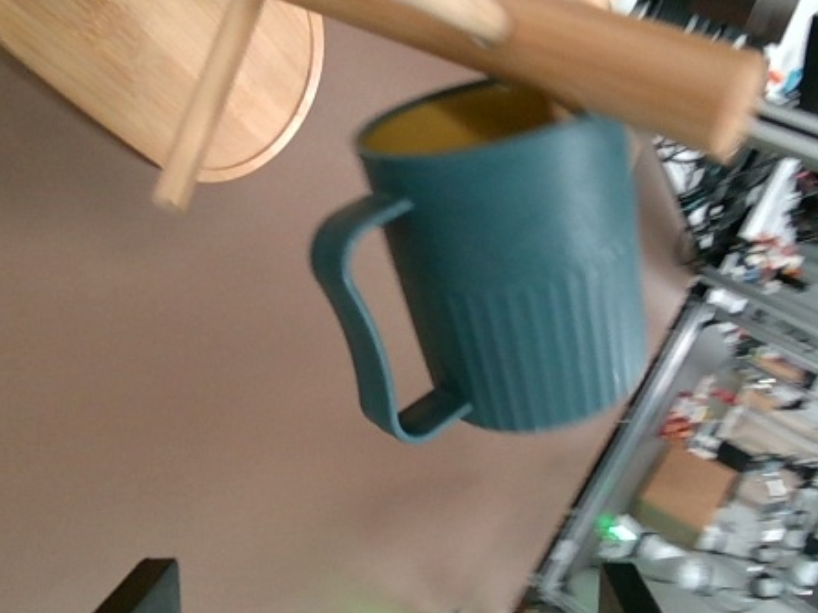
Locate the cup with one point. Not visible? Then just say "unknown".
527,286
